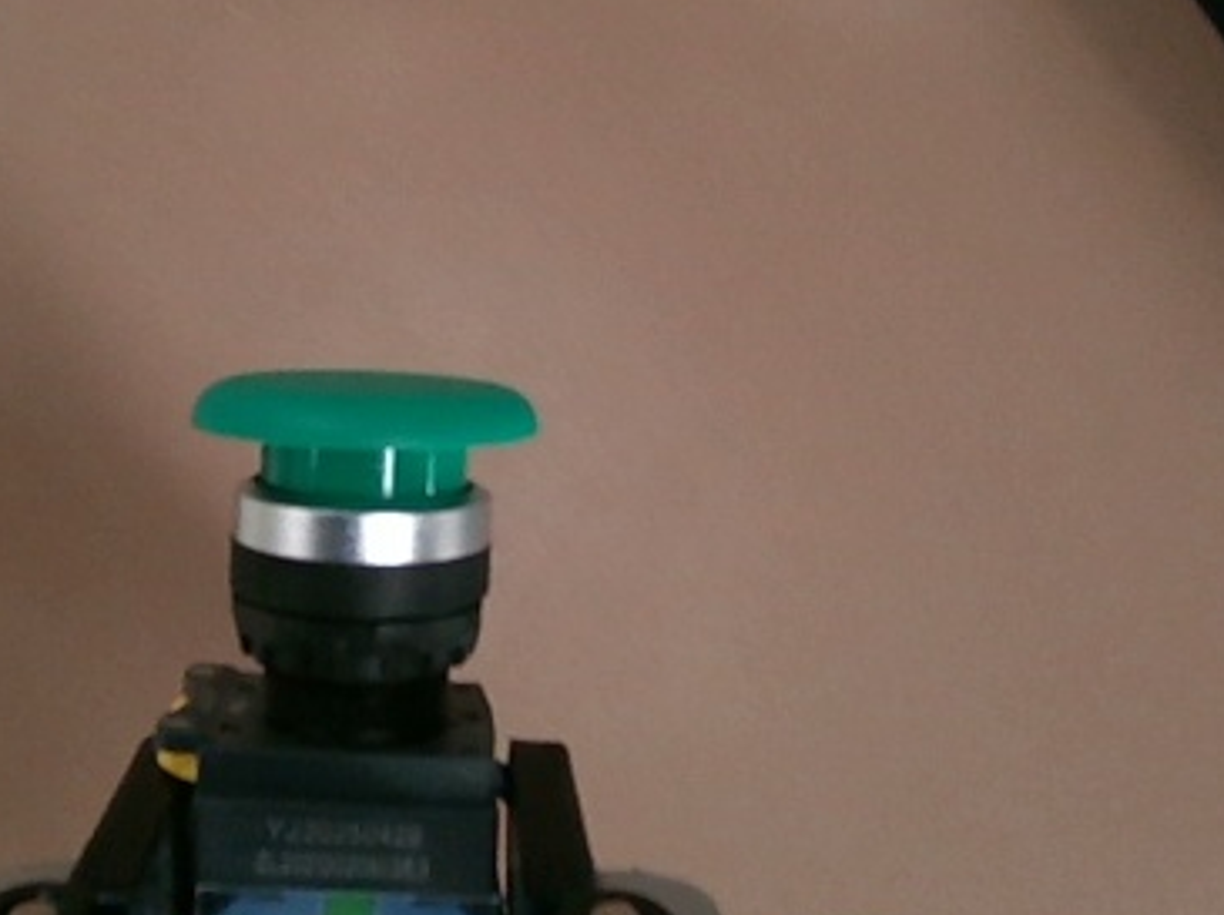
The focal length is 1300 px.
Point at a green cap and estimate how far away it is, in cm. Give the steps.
Location: (353, 440)
Edges: (249, 440), (521, 440)
Span in pixels = 521 − 249 = 272 px
Real span ≈ 3.0 cm
Depth = focal length × real span ÷ span in pixels = 1300 × 3.0 ÷ 272 = 14.3 cm
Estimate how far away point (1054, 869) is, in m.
0.44
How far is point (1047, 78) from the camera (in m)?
0.45
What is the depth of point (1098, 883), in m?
0.44
